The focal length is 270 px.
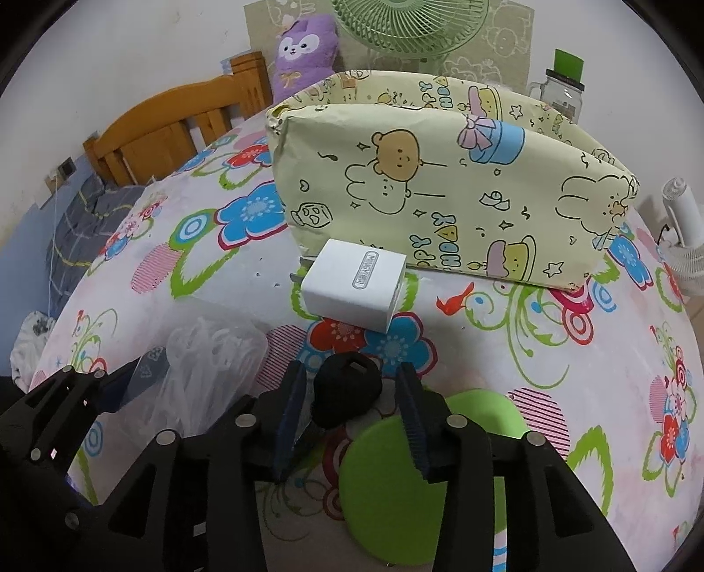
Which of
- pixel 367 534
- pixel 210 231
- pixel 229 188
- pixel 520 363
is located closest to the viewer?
pixel 367 534

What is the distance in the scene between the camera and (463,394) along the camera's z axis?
0.364 ft

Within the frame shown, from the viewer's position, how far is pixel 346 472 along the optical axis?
0.318 ft

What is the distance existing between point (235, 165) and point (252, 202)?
11.2 centimetres

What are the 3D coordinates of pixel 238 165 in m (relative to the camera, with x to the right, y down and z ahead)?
(-0.137, -0.167, 0.282)

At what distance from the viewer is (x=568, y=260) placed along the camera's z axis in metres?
0.119

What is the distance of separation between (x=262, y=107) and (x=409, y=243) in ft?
1.898

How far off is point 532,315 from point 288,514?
171mm

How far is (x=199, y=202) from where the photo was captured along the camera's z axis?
24.2 cm

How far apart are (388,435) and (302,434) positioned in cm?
3.9

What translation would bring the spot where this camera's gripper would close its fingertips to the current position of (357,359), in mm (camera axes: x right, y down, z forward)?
(3, -10, -6)

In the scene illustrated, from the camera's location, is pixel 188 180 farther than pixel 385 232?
Yes

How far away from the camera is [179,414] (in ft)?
0.345

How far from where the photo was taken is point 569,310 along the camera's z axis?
0.453 ft

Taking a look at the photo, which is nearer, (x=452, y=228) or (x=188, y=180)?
(x=452, y=228)

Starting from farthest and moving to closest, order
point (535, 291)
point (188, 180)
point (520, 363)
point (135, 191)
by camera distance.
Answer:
point (135, 191) > point (188, 180) > point (535, 291) > point (520, 363)

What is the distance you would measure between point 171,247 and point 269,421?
0.677 ft

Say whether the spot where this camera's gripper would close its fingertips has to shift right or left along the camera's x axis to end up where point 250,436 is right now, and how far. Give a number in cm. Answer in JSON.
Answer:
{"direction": "left", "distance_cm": 2.9}

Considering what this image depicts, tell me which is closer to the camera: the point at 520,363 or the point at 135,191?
the point at 520,363

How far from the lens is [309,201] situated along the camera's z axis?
0.132m

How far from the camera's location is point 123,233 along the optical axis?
236mm

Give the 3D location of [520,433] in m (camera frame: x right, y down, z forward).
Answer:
(0.078, 0.061, 0.096)

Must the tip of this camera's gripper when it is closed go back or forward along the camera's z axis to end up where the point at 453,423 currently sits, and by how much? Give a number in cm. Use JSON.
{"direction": "back", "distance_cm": 5.7}

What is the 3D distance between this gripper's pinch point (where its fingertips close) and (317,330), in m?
0.033

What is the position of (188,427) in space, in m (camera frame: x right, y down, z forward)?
(-0.076, 0.059, 0.101)

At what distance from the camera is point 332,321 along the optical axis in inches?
5.83

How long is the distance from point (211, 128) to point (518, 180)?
2.480 feet
